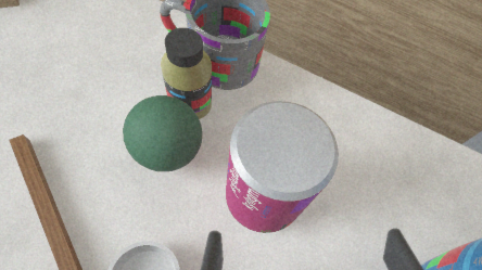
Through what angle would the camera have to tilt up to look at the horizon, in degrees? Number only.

62

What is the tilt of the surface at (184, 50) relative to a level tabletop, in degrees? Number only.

0

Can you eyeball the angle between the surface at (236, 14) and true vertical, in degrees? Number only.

1

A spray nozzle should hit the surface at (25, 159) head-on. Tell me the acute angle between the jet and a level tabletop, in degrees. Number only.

89

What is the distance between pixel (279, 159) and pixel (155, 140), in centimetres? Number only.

10.7

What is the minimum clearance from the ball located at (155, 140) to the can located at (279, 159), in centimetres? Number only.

3.2

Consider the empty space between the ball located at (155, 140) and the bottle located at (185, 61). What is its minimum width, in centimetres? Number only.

0.3

